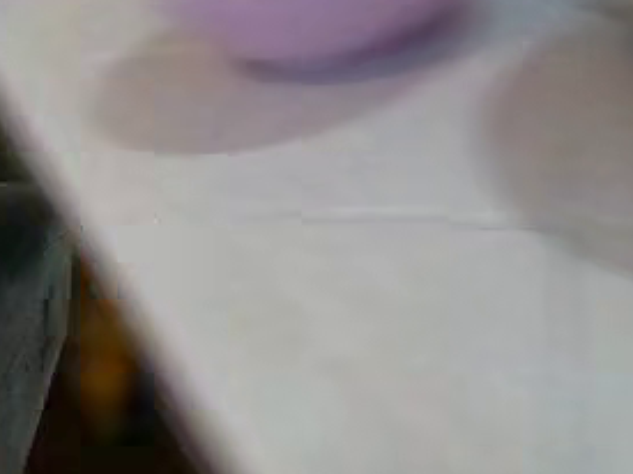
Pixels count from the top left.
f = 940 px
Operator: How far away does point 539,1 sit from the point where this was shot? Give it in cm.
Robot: In camera coordinates, point 539,1 has a depth of 32 centimeters.
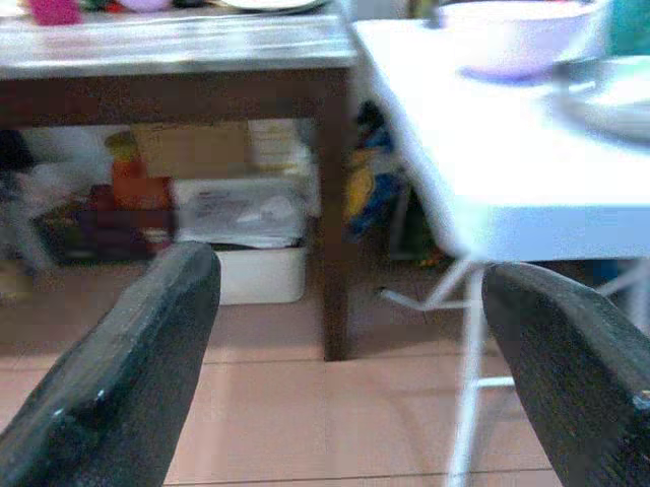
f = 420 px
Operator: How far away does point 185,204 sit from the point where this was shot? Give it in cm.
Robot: In camera coordinates, point 185,204 has a depth of 111 centimeters.
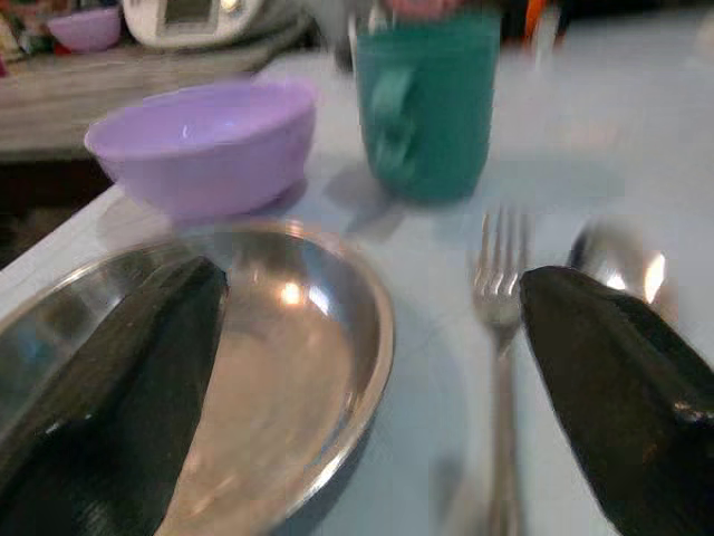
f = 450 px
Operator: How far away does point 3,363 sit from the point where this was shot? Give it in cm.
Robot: In camera coordinates, point 3,363 has a depth of 17 centimeters.
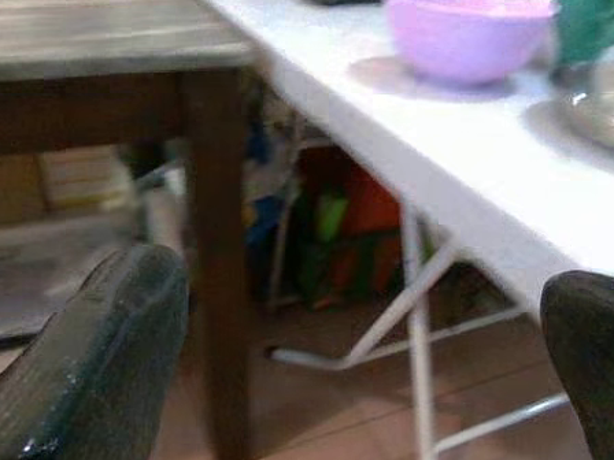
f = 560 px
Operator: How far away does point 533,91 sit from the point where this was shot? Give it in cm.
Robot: In camera coordinates, point 533,91 has a depth of 46 centimeters.
